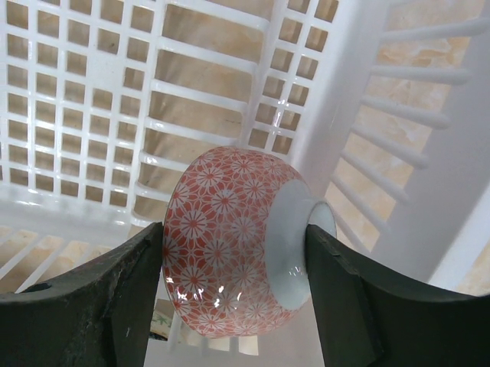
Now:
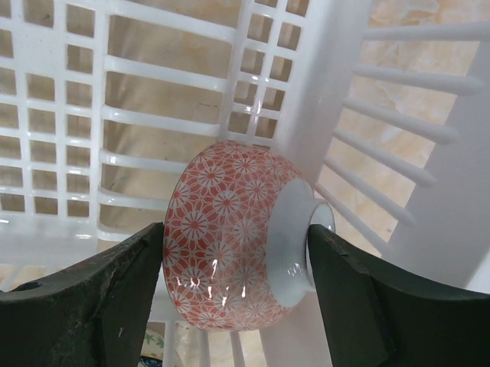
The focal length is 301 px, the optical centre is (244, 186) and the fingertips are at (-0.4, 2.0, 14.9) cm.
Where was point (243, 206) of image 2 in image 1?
[241, 204]
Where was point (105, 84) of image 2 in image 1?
[150, 100]
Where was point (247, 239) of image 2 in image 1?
[246, 236]
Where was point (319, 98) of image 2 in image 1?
[331, 122]
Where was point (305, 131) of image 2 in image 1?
[316, 151]
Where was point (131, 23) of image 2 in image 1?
[175, 54]
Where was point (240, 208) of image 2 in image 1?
[238, 206]
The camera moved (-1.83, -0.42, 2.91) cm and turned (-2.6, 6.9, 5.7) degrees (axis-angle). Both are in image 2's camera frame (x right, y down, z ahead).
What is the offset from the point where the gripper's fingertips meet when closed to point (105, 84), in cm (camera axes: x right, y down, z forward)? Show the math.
Match in image 1: (150, 100)
Lens distortion: small
With the camera's turn undone = (150, 100) rotated by (2.6, -6.9, -5.7) degrees = (97, 93)
Disparity in y = 93 - 84 = 9 px, too small to triangulate
Depth: about 18.0 cm
Right of the camera = (x - centre x) * depth / focal length = (105 - 244) * 18.0 / 301 = -8.3 cm
Down from the camera = (y - centre y) * depth / focal length = (84 - 186) * 18.0 / 301 = -6.1 cm
Offset = (right, down, depth) - fingertips = (-8.3, -6.1, 18.0) - (-0.4, 2.0, 14.9) = (-7.9, -8.1, 3.1) cm
Between the fingers? no
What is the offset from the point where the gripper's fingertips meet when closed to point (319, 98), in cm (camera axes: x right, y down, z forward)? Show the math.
Match in image 1: (331, 122)
Lens distortion: small
With the camera's turn undone = (331, 122) rotated by (2.6, -6.9, -5.7) degrees = (286, 103)
Disparity in x = 286 - 319 = -33 px
Pixels from centre = 286 - 244 = 42 px
Depth = (focal length * move right - pixels from centre * move ahead) / disparity = (301 * (-1.83) - 42 * 2.91) / (-33) = (-550.83 - 122.22) / (-33) = -673.05 / (-33) = 20.4 cm
Right of the camera = (x - centre x) * depth / focal length = (319 - 244) * 20.4 / 301 = 5.1 cm
Down from the camera = (y - centre y) * depth / focal length = (98 - 186) * 20.4 / 301 = -6.0 cm
Offset = (right, down, depth) - fingertips = (5.1, -6.0, 20.4) - (-0.4, 2.0, 14.9) = (5.5, -8.0, 5.5) cm
Between the fingers? no
